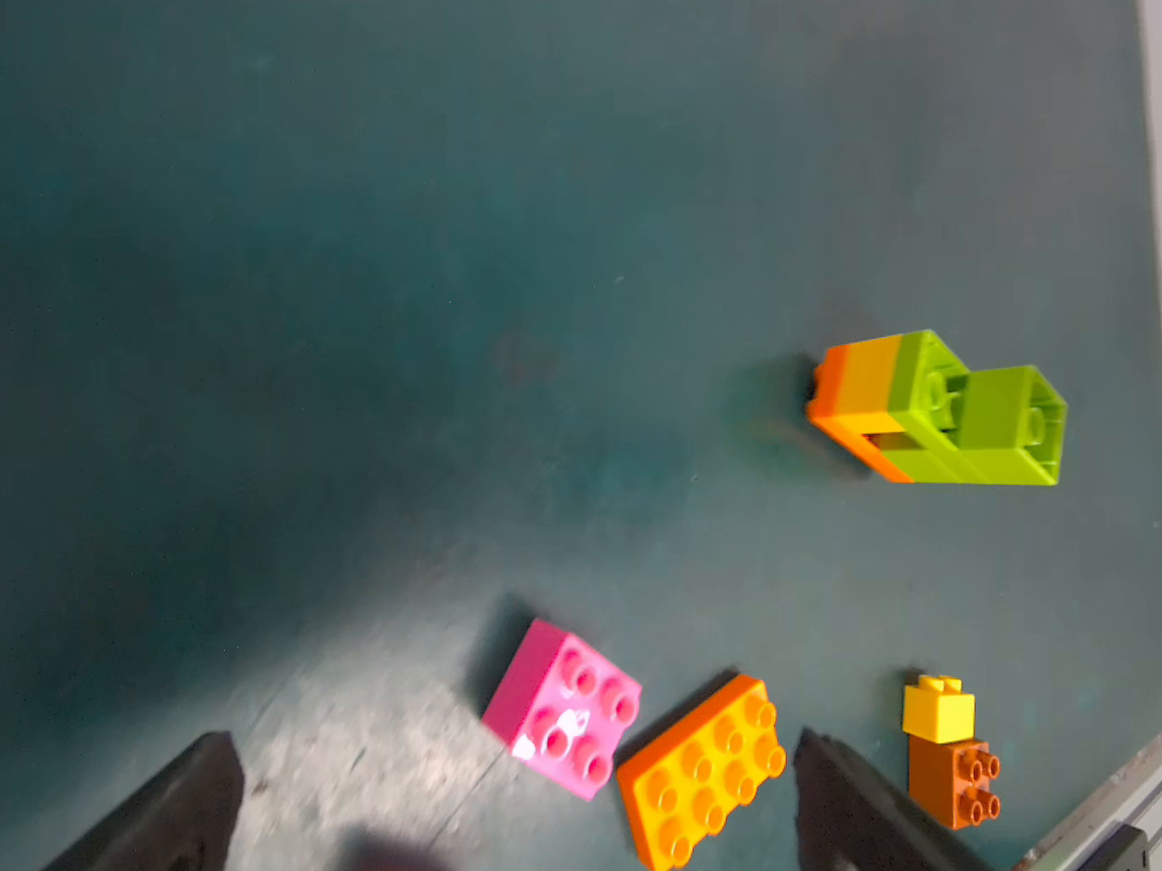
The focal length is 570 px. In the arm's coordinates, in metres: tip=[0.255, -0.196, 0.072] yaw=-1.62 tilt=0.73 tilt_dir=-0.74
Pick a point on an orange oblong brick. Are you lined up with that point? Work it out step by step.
Orange oblong brick: pixel (699, 770)
Going straight down, the gripper lands at: (405, 671)
Offset right in the picture ≈ 0.094 m
Offset up in the picture ≈ -0.040 m
Picture right, in the arm's axes = (cos(yaw), sin(yaw)) = (cos(-1.62), sin(-1.62)) = (-0.049, -0.999)
Picture up, in the arm's axes = (-sin(yaw), cos(yaw)) = (0.999, -0.049)
Move = offset right × picture right + offset up × picture up = 0.094 × (-0.049, -0.999) + (-0.040) × (0.999, -0.049) = (-0.045, -0.092) m
Goal = tip + move = (0.255, -0.196) + (-0.045, -0.092) = (0.210, -0.288) m
Distance to move = √((-0.045)² + (-0.092)²) = 0.102 m
Lined up (within 0.02 m)? 0.102 ≥ 0.02, so no
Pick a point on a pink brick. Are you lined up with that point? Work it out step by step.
Pink brick: pixel (562, 710)
Going straight down, the gripper lands at: (405, 671)
Offset right in the picture ≈ 0.038 m
Offset up in the picture ≈ -0.011 m
Picture right, in the arm's axes = (cos(yaw), sin(yaw)) = (cos(-1.62), sin(-1.62)) = (-0.049, -0.999)
Picture up, in the arm's axes = (-sin(yaw), cos(yaw)) = (0.999, -0.049)
Move = offset right × picture right + offset up × picture up = 0.038 × (-0.049, -0.999) + (-0.011) × (0.999, -0.049) = (-0.013, -0.037) m
Goal = tip + move = (0.255, -0.196) + (-0.013, -0.037) = (0.242, -0.233) m
Distance to move = √((-0.013)² + (-0.037)²) = 0.039 m
Lined up (within 0.02 m)? 0.039 ≥ 0.02, so no
